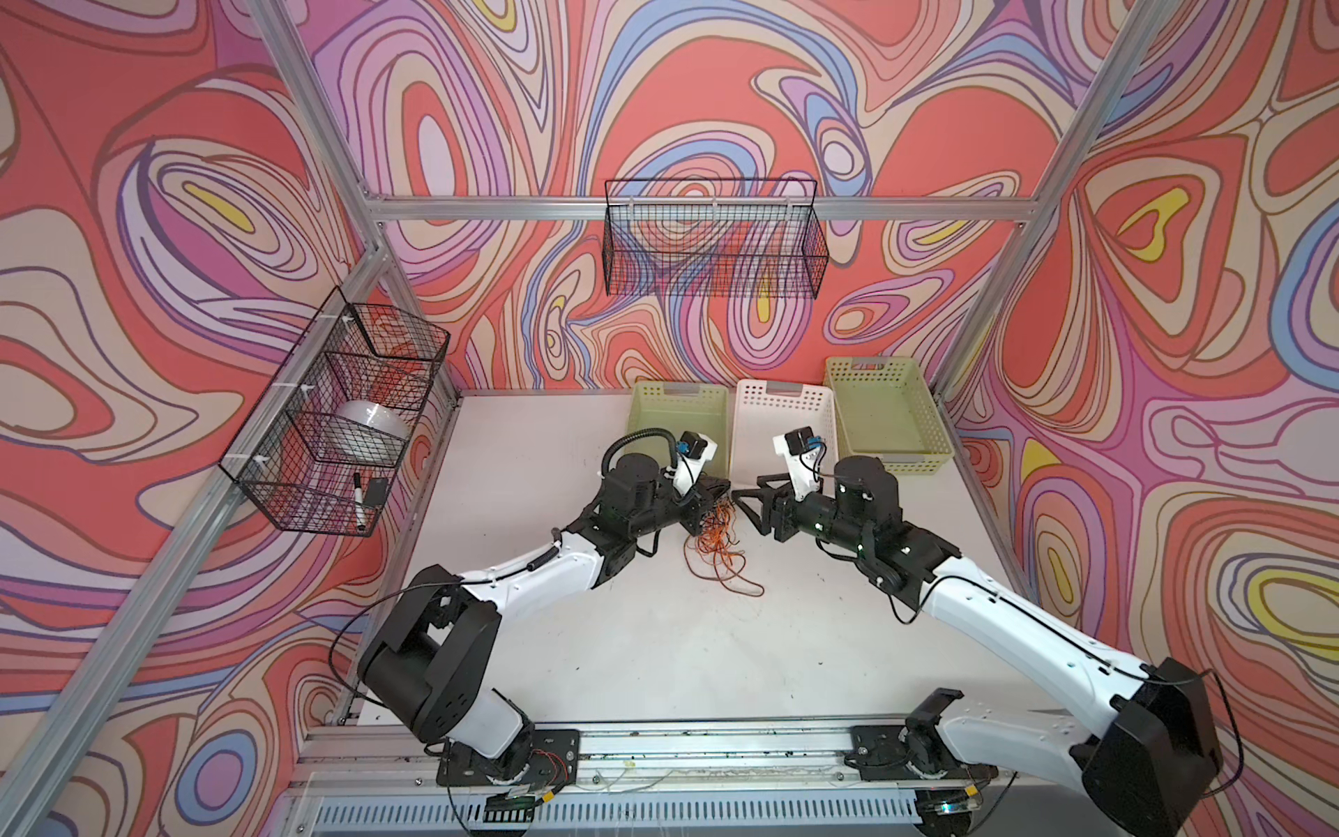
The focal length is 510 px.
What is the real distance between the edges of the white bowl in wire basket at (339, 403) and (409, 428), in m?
0.115
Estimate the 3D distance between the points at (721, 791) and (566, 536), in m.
0.439
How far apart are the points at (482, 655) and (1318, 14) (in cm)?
106.5
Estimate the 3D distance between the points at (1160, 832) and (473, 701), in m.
0.582
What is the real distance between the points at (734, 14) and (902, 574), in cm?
81.3
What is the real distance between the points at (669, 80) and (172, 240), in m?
0.691
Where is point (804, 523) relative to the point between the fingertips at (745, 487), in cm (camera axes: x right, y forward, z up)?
6.4, -9.4, -3.9
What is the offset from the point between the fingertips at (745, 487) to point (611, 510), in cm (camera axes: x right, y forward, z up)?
-18.9, -10.2, -2.2
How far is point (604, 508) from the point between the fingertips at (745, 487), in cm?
22.2
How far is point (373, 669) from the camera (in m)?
0.451
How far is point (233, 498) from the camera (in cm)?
61.0
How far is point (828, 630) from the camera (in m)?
0.874
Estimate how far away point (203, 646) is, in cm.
60.7
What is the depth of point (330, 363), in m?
0.769
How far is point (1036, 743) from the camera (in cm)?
51.6
